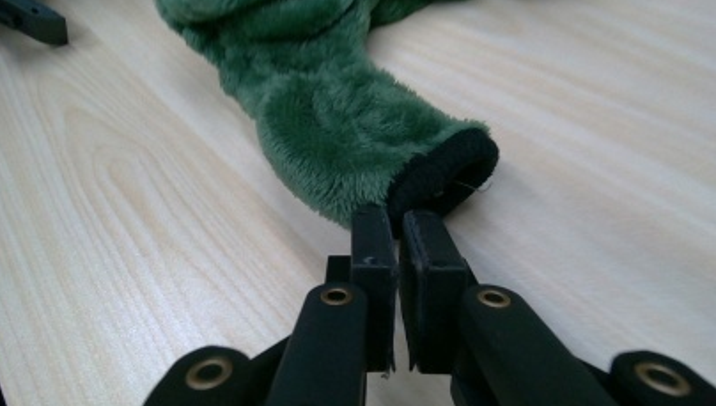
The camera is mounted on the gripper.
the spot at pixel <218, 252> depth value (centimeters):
14.0
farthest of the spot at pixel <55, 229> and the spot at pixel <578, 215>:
spot at pixel <55, 229>
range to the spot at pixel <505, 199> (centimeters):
13.3
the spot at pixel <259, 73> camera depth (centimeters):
16.7
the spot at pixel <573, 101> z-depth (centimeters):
14.9
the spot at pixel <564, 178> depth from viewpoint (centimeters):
13.4
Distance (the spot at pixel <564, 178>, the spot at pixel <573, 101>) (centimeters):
3.6
